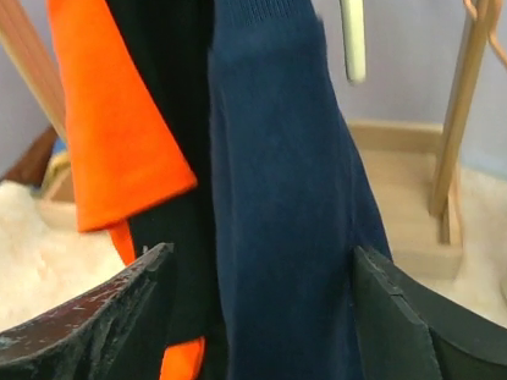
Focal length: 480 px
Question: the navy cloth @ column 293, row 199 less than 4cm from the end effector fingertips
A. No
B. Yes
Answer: B

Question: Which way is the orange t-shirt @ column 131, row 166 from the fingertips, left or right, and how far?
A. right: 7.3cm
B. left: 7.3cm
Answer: B

